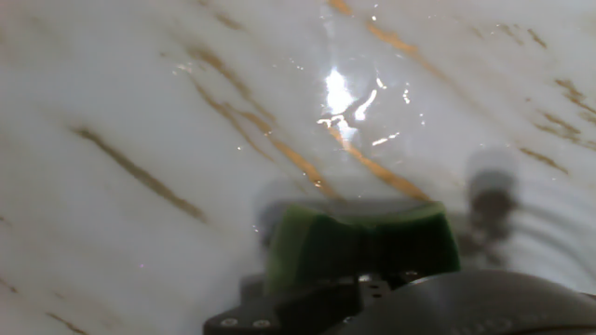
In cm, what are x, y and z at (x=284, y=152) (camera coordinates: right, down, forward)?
(-1.1, -1.0, 23.4)

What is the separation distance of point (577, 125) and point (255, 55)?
6.97 inches

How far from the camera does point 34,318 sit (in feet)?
0.80

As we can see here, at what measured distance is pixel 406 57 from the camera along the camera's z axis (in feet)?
0.75

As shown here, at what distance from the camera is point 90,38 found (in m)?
0.23

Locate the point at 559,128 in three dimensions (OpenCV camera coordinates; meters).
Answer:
(0.136, -0.022, 0.226)

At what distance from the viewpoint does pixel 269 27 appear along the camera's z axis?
0.23 metres

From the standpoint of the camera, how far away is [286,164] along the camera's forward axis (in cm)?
23.4

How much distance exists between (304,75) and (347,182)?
6.4 centimetres

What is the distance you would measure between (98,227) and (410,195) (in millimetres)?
176

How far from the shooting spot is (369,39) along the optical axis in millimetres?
229

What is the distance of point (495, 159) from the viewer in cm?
22.8

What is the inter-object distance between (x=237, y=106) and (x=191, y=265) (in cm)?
9.4

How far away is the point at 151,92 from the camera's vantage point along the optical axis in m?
0.23

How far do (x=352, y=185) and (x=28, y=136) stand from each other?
0.18 m

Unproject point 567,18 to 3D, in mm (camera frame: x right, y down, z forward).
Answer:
(139, -80, 223)

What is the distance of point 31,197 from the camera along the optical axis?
9.47 inches

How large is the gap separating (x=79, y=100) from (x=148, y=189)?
0.06 meters
